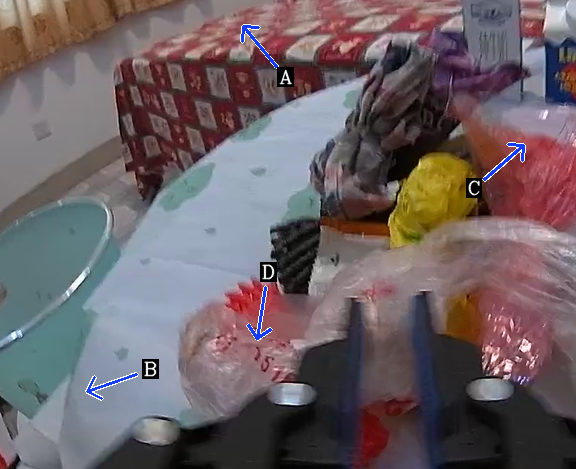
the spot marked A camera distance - 121.2 centimeters
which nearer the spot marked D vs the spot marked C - the spot marked D
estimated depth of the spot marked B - 20.4 centimeters
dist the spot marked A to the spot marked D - 125.5 centimeters
